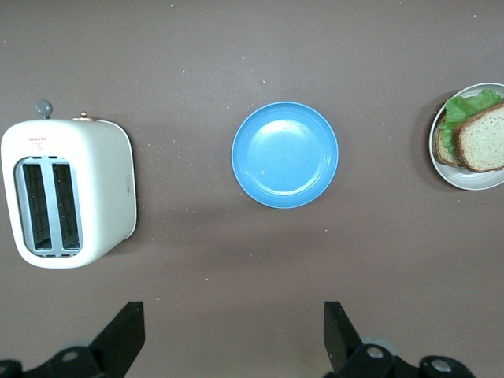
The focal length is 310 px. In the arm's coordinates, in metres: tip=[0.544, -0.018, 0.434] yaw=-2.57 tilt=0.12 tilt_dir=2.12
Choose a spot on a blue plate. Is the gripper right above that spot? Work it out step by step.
Blue plate: at (284, 153)
Spot straight below the gripper: (249, 177)
Offset right in the picture ≈ 0.067 m
Offset up in the picture ≈ 0.044 m
Picture right, in the arm's axes = (cos(yaw), sin(yaw)) = (cos(-2.57), sin(-2.57)) = (-0.841, -0.541)
Picture up, in the arm's axes = (-sin(yaw), cos(yaw)) = (0.541, -0.841)
Move = offset right * picture right + offset up * picture up = 0.067 * (-0.841, -0.541) + 0.044 * (0.541, -0.841) = (-0.033, -0.073) m
New position = tip + move = (0.544, -0.018) + (-0.033, -0.073) = (0.511, -0.091) m
Distance to move = sqrt((-0.033)^2 + (-0.073)^2) = 0.080 m
Lined up (within 0.02 m)? 0.080 >= 0.02, so no
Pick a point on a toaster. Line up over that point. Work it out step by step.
Toaster: at (68, 175)
Spot straight below the gripper: (249, 177)
Offset right in the picture ≈ -0.275 m
Offset up in the picture ≈ 0.029 m
Picture right, in the arm's axes = (cos(yaw), sin(yaw)) = (cos(-2.57), sin(-2.57)) = (-0.841, -0.541)
Picture up, in the arm's axes = (-sin(yaw), cos(yaw)) = (0.541, -0.841)
Move = offset right * picture right + offset up * picture up = -0.275 * (-0.841, -0.541) + 0.029 * (0.541, -0.841) = (0.247, 0.124) m
New position = tip + move = (0.544, -0.018) + (0.247, 0.124) = (0.791, 0.106) m
Distance to move = sqrt(0.247^2 + 0.124^2) = 0.276 m
Lined up before the move (within 0.02 m)? 0.276 >= 0.02, so no
